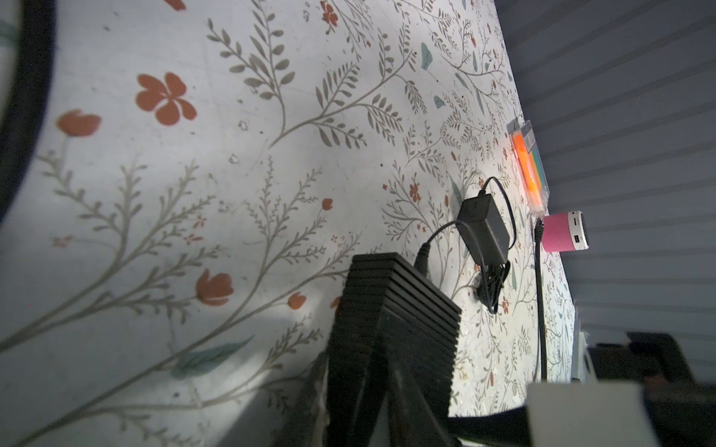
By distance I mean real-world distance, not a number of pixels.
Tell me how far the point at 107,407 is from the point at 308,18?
0.17m

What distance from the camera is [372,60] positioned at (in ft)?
0.55

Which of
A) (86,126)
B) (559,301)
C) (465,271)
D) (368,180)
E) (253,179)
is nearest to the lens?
(86,126)

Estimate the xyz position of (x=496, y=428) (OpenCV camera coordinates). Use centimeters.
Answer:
(6.4, 8.9, 11.6)

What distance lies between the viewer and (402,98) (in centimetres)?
18.8

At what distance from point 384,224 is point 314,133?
62 mm

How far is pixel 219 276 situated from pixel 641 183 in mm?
686

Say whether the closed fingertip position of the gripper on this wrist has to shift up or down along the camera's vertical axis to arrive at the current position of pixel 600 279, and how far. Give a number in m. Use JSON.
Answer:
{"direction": "down", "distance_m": 0.064}

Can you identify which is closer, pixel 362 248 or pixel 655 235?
pixel 362 248

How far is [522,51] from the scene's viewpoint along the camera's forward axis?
19.90 inches

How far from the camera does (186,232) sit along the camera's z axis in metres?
0.08

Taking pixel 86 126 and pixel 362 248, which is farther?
pixel 362 248

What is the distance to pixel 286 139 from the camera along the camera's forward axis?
112 millimetres

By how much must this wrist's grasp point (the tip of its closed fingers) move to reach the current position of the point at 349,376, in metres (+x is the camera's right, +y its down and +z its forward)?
(-0.002, 0.003, 0.000)

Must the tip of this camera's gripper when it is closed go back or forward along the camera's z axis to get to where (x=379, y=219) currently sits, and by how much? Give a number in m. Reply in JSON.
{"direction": "forward", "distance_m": 0.054}

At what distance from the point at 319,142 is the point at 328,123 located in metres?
0.01

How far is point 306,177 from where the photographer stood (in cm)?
11.7

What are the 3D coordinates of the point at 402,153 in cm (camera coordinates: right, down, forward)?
(3.1, -4.6, 17.6)

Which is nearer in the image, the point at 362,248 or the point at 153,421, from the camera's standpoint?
the point at 153,421

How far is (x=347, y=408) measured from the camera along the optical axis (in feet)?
0.29

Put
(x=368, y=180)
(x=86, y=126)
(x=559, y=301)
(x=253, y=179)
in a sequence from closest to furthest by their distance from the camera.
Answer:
(x=86, y=126), (x=253, y=179), (x=368, y=180), (x=559, y=301)

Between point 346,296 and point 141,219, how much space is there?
80mm

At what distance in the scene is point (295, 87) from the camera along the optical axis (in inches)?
4.73

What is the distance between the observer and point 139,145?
0.08m

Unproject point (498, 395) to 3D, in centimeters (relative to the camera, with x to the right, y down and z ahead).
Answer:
(12.5, 14.4, 22.4)

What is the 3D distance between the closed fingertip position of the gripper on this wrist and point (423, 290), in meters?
0.05

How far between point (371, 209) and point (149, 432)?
0.384 feet
